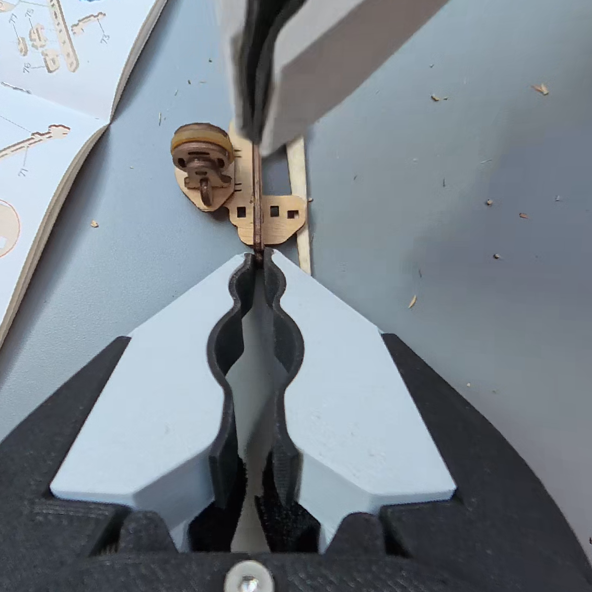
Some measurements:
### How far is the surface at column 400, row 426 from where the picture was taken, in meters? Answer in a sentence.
The surface at column 400, row 426 has a depth from the camera of 0.076 m.

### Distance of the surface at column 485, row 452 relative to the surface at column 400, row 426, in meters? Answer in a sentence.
Between the surface at column 400, row 426 and the surface at column 485, row 452, the distance is 0.014 m.

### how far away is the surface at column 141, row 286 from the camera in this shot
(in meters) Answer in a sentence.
The camera is separated from the surface at column 141, row 286 by 0.152 m.

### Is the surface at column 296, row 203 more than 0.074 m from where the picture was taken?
yes

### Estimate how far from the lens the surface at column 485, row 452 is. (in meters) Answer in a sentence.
In camera coordinates, the surface at column 485, row 452 has a depth of 0.073 m.

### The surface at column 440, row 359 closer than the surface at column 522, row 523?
no

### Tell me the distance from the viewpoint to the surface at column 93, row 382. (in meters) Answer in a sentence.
Seen from the camera, the surface at column 93, row 382 lies at a depth of 0.081 m.

